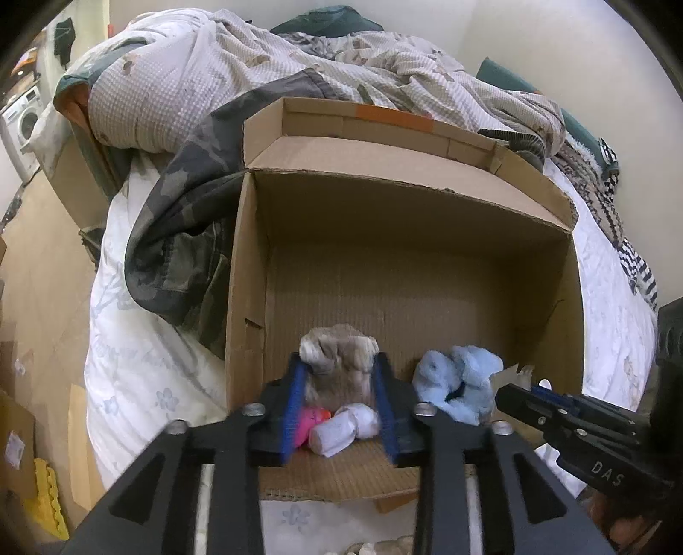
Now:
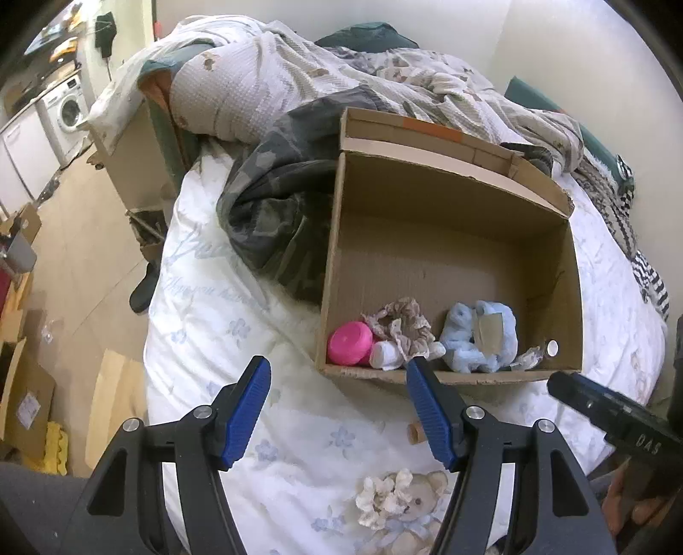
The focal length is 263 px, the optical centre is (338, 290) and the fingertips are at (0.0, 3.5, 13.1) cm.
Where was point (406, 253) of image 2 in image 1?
[360, 290]
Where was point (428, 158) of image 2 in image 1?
[383, 161]
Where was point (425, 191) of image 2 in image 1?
[378, 211]
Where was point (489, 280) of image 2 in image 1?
[469, 312]
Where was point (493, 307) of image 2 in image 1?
[476, 358]
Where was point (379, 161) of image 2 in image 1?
[303, 178]
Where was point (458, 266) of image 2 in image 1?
[429, 299]
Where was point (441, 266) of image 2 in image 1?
[406, 302]
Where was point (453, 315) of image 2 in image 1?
[423, 369]
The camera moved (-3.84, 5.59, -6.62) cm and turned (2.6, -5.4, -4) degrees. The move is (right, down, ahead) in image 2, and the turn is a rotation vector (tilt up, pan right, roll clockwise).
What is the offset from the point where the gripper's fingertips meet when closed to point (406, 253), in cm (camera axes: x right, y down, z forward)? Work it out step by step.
In image 1: (360, 290)
Lens distortion: small
Corrected for the turn = (360, 290) rotated by (-2.6, 5.4, 4) degrees = (385, 304)
Parallax in y = 304 - 253 = 51 px
Pixels from centre = 304 - 290 = 14 px
Depth = (focal length * move down - pixels from centre * move ahead) / parallax = (263 * 5.59 - 14 * (-6.62)) / 51 = (1470.17 - (-92.68)) / 51 = 1562.85 / 51 = 30.6 cm
Right of the camera ~ 8.2 cm
Down from the camera ~ -4.4 cm
Offset = (right, down, depth) - fingertips = (8.2, -4.4, 30.6) - (0.0, 3.5, 13.1) = (8.2, -7.9, 17.5) cm
Between the fingers? no
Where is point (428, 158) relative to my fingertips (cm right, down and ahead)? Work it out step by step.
In image 1: (383, 161)
Lens distortion: too large to triangulate
Estimated depth ~ 25.2 cm
Right of the camera ~ 9.9 cm
Down from the camera ~ -14.6 cm
Offset = (right, down, depth) - fingertips = (9.9, -14.6, 25.2) - (0.0, 3.5, 13.1) = (9.9, -18.1, 12.1) cm
Between the fingers? no
